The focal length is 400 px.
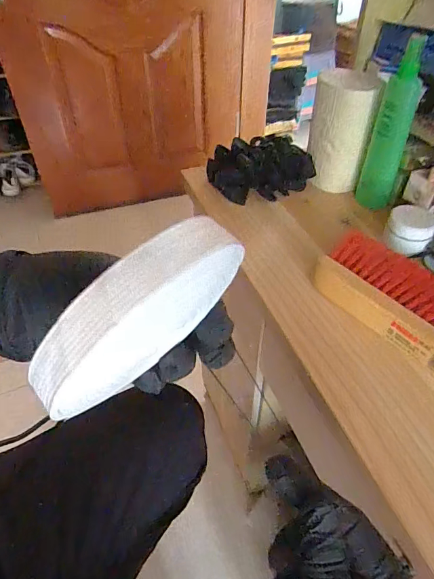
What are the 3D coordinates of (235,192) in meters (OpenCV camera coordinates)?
(0.027, -0.142, 0.582)

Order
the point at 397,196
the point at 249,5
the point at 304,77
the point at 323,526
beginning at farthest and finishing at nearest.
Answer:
the point at 304,77, the point at 249,5, the point at 397,196, the point at 323,526

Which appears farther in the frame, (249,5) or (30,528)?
(249,5)

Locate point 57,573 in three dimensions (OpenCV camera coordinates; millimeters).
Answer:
(-157, 279, 390)

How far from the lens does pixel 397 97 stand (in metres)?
0.463

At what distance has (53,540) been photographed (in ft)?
1.298

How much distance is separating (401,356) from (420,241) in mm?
174

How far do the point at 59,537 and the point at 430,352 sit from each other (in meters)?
0.404

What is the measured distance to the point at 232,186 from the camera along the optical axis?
58.0cm

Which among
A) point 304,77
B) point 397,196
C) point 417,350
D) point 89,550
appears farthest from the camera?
point 304,77

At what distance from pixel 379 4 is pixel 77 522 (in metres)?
0.762

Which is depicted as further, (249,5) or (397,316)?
(249,5)

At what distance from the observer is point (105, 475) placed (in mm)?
447

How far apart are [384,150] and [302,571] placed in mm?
482

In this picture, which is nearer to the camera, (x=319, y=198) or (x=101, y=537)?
(x=101, y=537)

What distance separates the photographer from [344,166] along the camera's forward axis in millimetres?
568

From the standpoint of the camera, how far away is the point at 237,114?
2025 millimetres

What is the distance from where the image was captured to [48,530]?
1.299ft

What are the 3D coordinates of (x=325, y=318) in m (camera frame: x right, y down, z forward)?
(0.116, 0.031, 0.422)

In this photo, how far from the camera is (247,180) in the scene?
0.582 m

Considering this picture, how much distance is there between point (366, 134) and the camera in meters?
0.529

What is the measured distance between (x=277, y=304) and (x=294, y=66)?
6.537 feet

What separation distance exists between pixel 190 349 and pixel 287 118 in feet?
7.935
